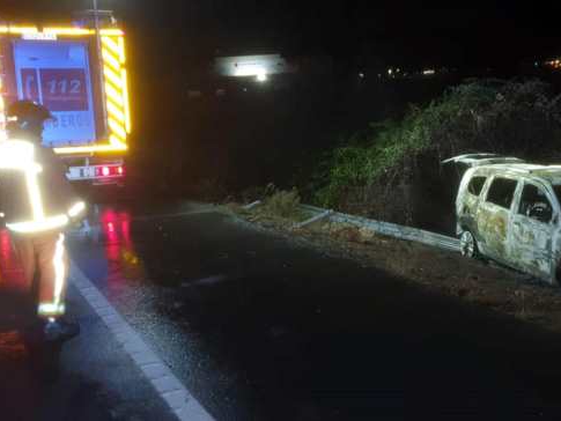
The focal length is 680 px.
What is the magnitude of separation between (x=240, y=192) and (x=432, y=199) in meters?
4.44

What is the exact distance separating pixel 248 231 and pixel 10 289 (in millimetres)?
3747

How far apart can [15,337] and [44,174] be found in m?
1.52

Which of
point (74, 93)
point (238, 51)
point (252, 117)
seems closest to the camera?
point (74, 93)

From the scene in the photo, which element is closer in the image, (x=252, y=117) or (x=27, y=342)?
(x=27, y=342)

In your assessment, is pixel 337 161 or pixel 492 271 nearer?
pixel 492 271

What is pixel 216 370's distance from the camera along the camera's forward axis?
16.6 ft

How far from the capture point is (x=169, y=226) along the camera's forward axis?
11.3m

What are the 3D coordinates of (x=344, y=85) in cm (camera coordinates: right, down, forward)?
(229, -452, 2446)

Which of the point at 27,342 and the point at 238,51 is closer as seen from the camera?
the point at 27,342

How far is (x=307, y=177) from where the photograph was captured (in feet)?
51.7

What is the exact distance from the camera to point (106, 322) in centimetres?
637

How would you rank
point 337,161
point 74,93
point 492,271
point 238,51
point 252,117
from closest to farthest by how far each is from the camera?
point 492,271 → point 74,93 → point 337,161 → point 252,117 → point 238,51

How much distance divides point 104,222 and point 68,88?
7.50 ft

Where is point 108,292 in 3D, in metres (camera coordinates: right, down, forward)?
(-1.83, 0.87, 7.43)

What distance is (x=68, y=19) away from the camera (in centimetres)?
1121

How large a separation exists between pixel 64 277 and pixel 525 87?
383 inches

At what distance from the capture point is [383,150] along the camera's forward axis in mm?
13217

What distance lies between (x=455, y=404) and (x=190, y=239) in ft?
20.8

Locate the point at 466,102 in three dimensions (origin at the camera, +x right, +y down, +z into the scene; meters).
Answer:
(3.55, -2.06, 12.78)

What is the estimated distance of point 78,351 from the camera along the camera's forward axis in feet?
18.5

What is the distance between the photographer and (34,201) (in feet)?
18.9

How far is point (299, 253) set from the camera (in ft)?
29.2
